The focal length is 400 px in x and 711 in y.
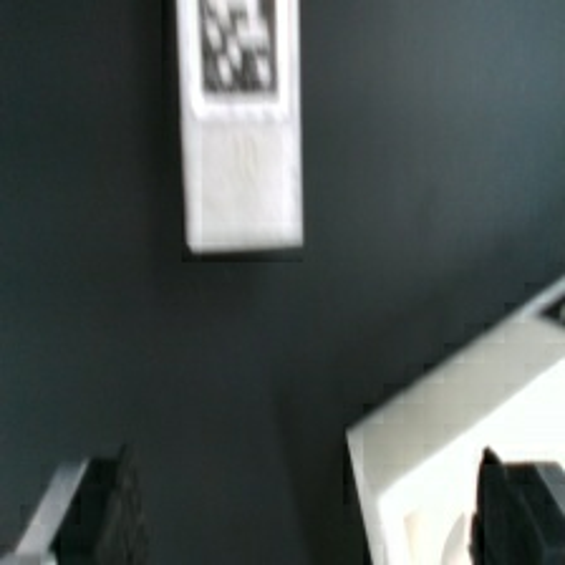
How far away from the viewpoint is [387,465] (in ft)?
0.399

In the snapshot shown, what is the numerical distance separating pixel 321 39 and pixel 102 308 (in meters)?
0.088

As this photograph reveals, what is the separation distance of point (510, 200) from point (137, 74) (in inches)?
5.11

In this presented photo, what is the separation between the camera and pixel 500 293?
145 mm

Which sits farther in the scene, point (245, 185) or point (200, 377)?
point (200, 377)

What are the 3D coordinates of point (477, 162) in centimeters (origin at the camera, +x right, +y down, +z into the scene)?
(6.7, -2.3, 14.0)

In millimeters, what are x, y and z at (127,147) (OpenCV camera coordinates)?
(-51, -24, 128)

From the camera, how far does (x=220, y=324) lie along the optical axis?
136mm

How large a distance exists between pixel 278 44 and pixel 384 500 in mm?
76

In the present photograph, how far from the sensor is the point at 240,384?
138 mm

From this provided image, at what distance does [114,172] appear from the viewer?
12.9 cm

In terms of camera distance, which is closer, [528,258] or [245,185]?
[245,185]

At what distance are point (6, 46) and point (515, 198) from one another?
0.171m

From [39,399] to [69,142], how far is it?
49 mm

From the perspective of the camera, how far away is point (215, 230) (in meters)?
0.102

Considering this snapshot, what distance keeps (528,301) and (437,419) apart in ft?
0.164

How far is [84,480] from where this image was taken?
75 millimetres

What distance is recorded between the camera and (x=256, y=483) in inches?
5.55

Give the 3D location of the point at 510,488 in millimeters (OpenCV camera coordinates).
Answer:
(41, 22, 74)

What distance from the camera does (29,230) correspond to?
0.127 meters

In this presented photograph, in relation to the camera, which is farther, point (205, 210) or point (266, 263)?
point (266, 263)
